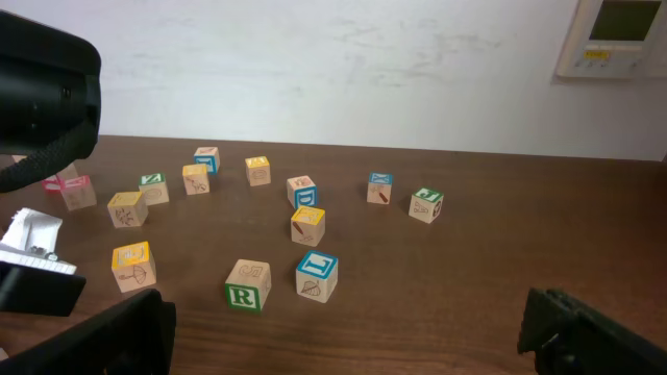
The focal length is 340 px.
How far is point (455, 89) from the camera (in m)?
0.566
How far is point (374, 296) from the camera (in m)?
0.317
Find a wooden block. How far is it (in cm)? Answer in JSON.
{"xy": [248, 280], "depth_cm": 28.8}
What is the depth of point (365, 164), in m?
0.565
